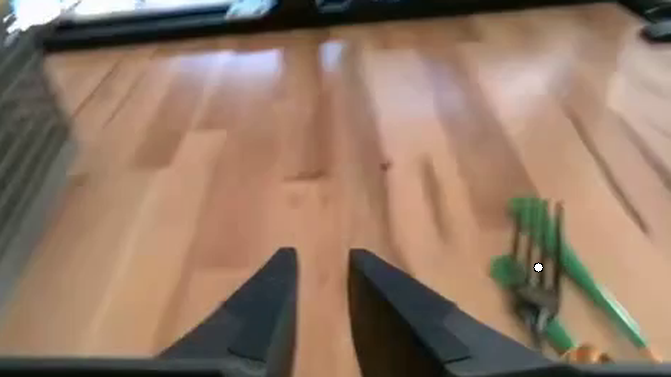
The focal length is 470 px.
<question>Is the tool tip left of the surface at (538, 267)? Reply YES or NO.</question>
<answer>YES</answer>
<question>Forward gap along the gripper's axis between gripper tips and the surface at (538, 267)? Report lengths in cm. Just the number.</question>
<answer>12.5</answer>
